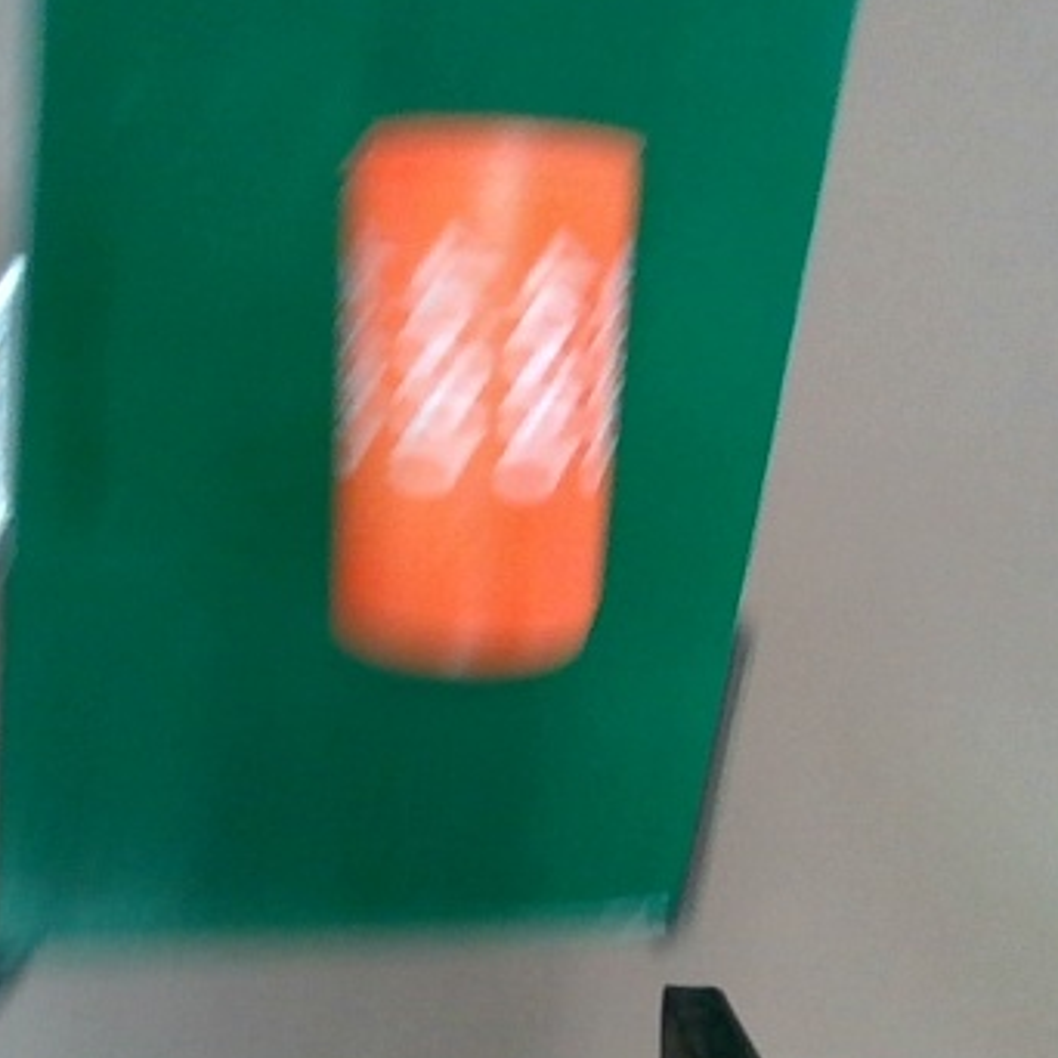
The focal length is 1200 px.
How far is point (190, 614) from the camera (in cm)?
22.6
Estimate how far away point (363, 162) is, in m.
0.209
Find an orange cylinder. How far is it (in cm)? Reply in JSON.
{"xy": [487, 227], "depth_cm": 20.2}
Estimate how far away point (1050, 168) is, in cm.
32.5
